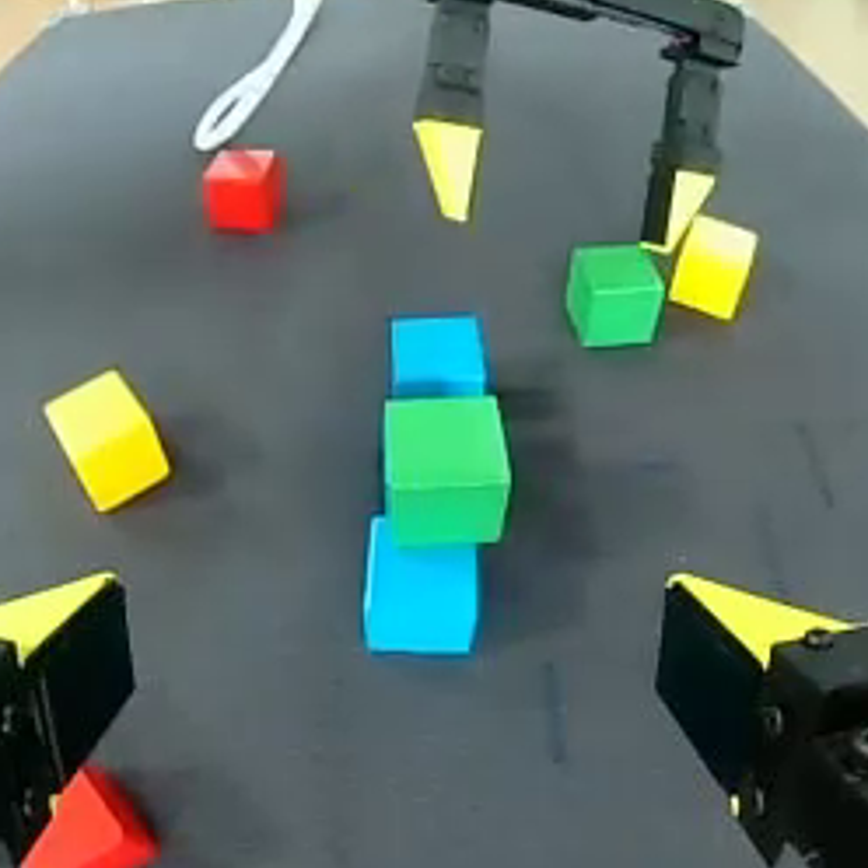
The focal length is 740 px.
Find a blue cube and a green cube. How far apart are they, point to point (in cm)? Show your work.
Blue cube: at (418, 607), depth: about 18.5 cm
Green cube: at (442, 442), depth: about 18.6 cm
Difference in the image plane: about 4.5 cm
Depth difference = 18.6 - 18.5 = 0.1 cm
Straight-line distance = sqrt(difference in the image plane^2 + depth difference^2) = sqrt(4.5^2 + 0.1^2) = 4.5 cm
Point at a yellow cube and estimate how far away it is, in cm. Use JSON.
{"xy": [99, 421], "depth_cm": 22.6}
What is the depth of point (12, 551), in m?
0.22
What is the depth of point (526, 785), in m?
0.17
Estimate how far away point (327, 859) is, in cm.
15.5
